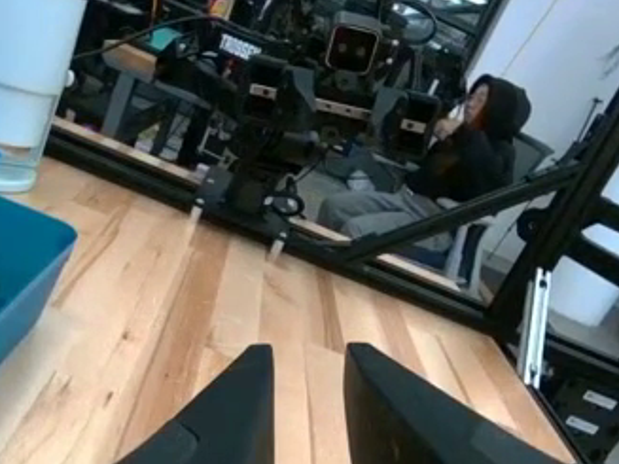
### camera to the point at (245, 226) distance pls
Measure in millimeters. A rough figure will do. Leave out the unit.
744

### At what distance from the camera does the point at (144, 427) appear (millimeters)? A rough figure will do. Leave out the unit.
357

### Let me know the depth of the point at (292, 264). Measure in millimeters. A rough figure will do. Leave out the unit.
737

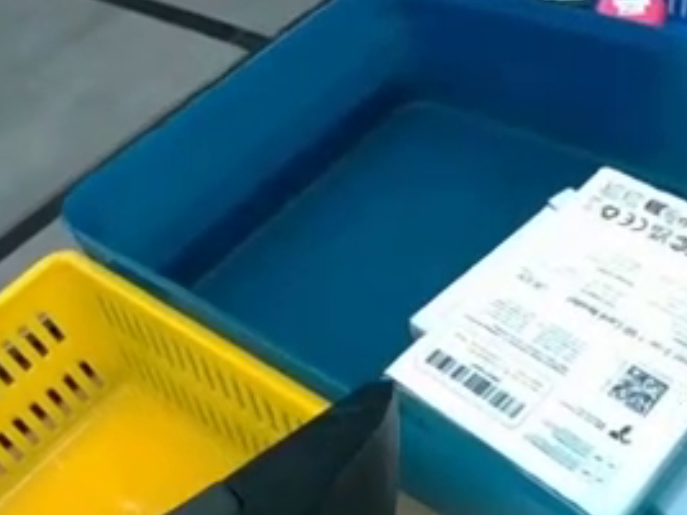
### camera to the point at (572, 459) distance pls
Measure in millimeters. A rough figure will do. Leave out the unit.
215

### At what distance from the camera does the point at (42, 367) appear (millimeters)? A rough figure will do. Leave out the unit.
301

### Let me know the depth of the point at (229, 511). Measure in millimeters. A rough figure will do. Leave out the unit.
72

